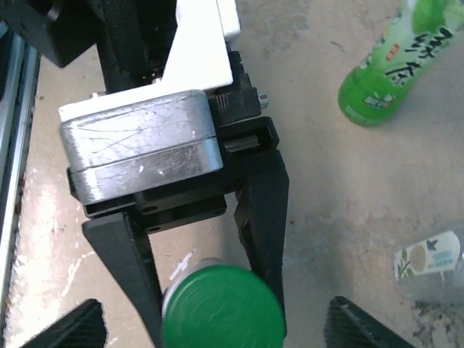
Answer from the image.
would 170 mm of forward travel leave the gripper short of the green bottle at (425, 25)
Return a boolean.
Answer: true
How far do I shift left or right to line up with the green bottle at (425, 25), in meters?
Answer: 0.172 m to the right.
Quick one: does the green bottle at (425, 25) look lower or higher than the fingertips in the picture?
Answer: In the picture, the green bottle at (425, 25) appears higher than the fingertips.
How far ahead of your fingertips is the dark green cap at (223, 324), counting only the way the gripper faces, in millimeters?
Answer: Around 7 mm forward.
